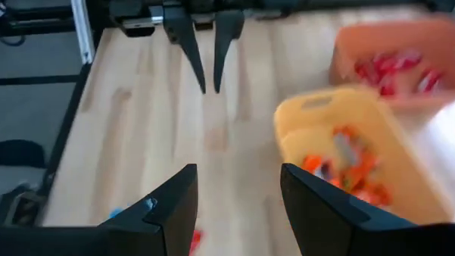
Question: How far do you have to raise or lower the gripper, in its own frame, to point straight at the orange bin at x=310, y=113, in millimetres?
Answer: down: 44 millimetres

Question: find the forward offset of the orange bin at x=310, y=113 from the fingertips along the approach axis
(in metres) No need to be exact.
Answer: 0.26 metres

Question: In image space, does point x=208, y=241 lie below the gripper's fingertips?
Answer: yes

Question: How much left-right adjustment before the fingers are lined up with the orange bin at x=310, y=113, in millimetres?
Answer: right: 120 millimetres

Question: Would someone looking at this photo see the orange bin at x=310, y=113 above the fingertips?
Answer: yes

